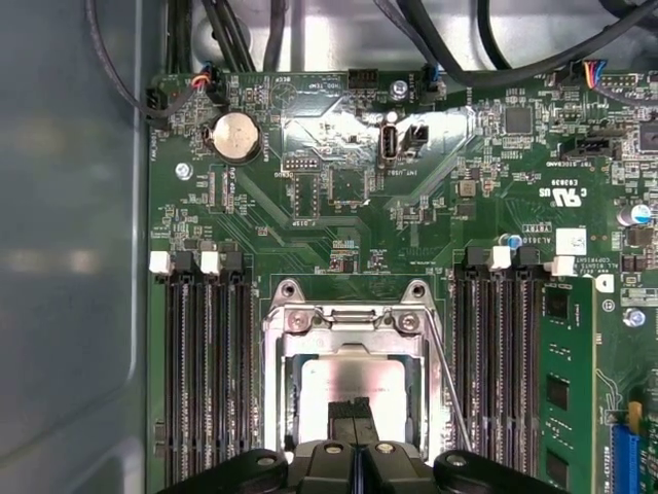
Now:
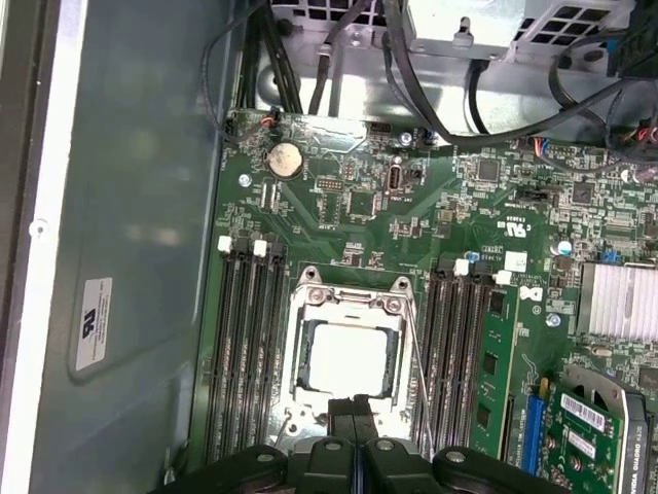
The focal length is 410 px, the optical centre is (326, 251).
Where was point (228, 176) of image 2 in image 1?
[161, 168]
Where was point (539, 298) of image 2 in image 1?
[610, 289]
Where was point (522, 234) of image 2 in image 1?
[576, 202]
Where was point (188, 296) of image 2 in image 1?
[116, 343]
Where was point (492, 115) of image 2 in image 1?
[513, 48]
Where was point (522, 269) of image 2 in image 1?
[582, 250]
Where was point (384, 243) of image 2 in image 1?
[385, 236]
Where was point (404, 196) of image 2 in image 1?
[406, 167]
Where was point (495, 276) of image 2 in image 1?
[548, 265]
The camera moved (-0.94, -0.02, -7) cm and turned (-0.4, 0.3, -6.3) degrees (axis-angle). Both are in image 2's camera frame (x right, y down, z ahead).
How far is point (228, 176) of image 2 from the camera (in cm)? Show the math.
Match in image 1: (161, 168)
Lens distortion: small
Corrected for the turn = (161, 168) rotated by (0.4, -0.3, 6.3) degrees = (169, 147)
Disparity in x = 169 − 228 = -59 px
Pixels from centre = 169 − 326 = -157 px
Depth = (focal length × move right − pixels from centre × move ahead) ÷ disparity = (410 × (-0.94) − (-157) × (-7)) ÷ (-59) = (-385.4 − 1099) ÷ (-59) = -1484.4 ÷ (-59) = 25.2 cm
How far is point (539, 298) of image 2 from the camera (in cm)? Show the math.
Match in image 1: (610, 289)
Lens distortion: small
Corrected for the turn = (610, 289) rotated by (0.4, -0.3, 6.3) degrees = (601, 317)
Disparity in x = 601 − 539 = 62 px
Pixels from centre = 601 − 326 = 275 px
Depth = (focal length × move right − pixels from centre × move ahead) ÷ disparity = (410 × (-0.94) − 275 × (-7)) ÷ 62 = (-385.4 − (-1925)) ÷ 62 = 1539.6 ÷ 62 = 24.8 cm
